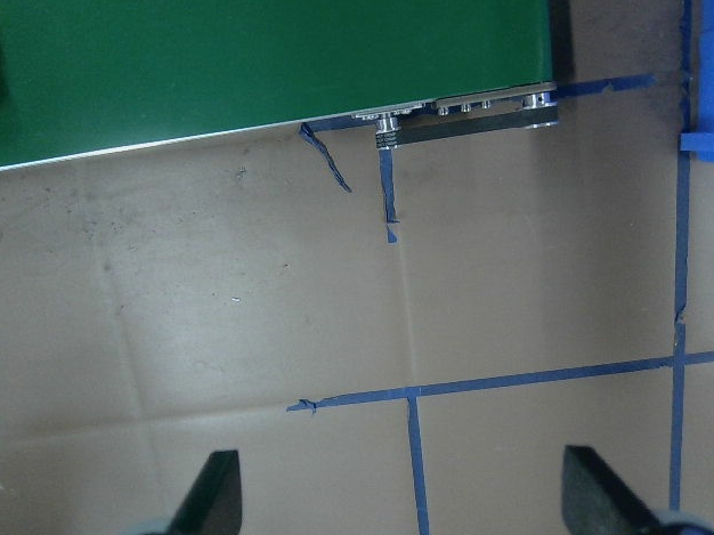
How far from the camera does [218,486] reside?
125 millimetres

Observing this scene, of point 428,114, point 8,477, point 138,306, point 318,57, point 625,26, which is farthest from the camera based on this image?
point 8,477

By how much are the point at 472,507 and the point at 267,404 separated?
221 millimetres

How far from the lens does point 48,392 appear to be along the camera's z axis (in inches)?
19.02

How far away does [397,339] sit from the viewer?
1.530 feet

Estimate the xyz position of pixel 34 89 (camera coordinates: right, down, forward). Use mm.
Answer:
(-213, -118, 351)

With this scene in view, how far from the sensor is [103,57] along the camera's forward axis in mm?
347

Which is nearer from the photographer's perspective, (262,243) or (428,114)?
(428,114)

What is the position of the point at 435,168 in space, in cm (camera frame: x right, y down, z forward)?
(6.3, -8.0, 42.9)

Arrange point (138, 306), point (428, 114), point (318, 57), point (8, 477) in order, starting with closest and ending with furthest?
point (318, 57) < point (428, 114) < point (138, 306) < point (8, 477)

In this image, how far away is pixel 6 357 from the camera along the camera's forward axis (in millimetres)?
475

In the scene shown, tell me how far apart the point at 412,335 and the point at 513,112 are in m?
0.21

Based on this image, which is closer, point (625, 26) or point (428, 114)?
point (428, 114)

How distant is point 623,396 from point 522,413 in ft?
0.30

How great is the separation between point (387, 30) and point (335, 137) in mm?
103

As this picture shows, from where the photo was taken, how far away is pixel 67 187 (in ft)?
1.43

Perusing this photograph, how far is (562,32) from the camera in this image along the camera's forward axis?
1.322 feet

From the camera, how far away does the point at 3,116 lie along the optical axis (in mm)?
354

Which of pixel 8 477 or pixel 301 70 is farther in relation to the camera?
pixel 8 477

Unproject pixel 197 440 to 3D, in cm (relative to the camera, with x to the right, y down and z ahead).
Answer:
(-14.8, 16.1, 49.3)

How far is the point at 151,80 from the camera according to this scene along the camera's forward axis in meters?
0.35

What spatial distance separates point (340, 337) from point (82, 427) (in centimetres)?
25.6

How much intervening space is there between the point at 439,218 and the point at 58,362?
1.182 feet
